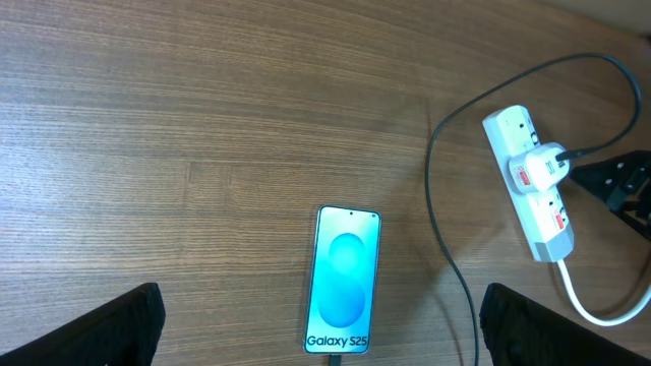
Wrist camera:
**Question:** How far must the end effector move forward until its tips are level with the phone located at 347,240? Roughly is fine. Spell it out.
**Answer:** Twenty-one centimetres.

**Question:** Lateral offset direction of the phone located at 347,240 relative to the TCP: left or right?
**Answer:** Right.

